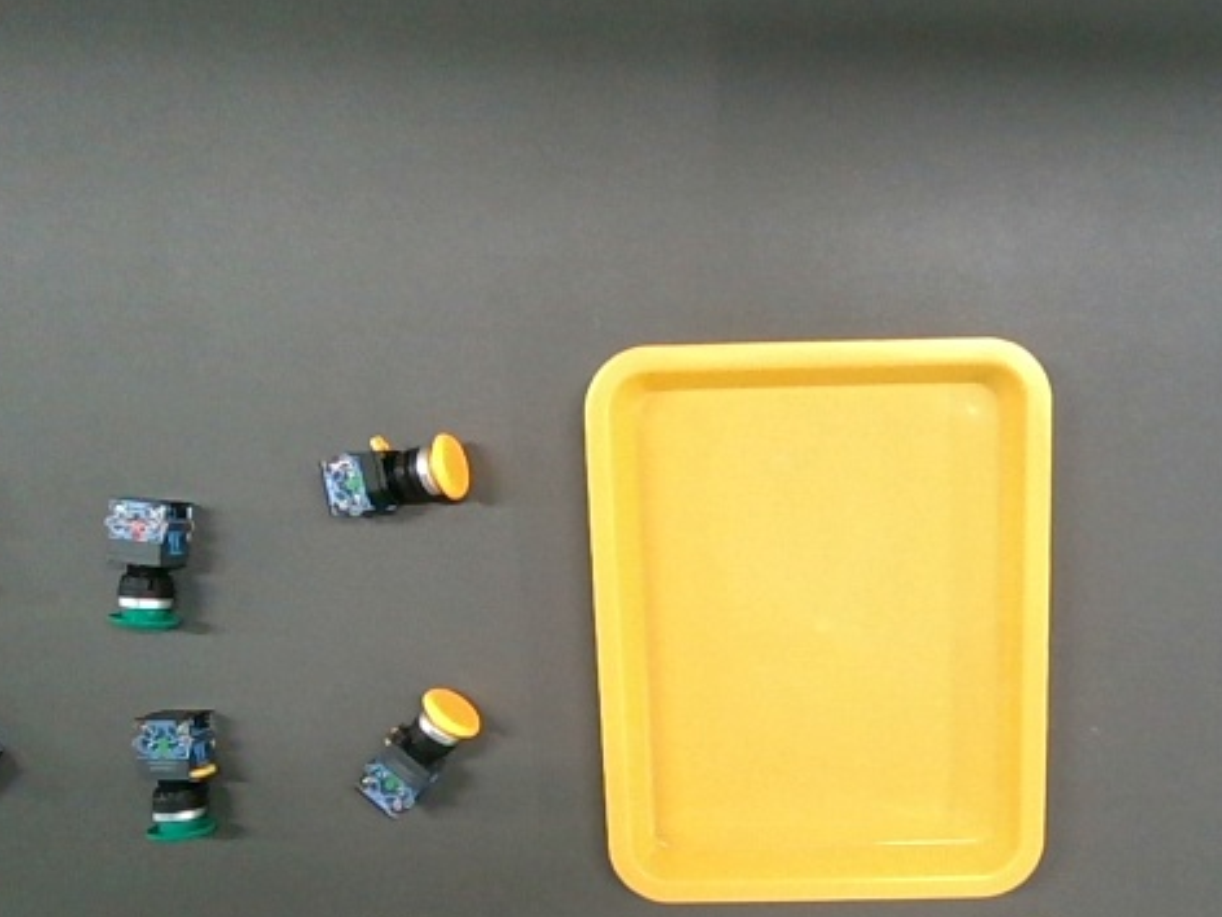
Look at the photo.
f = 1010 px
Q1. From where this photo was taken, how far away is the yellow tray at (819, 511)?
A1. 0.604 metres

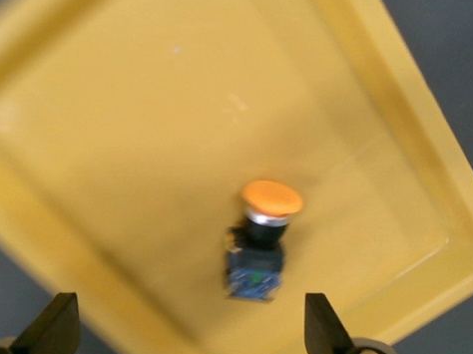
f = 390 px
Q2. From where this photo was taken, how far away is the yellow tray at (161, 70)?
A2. 0.241 metres

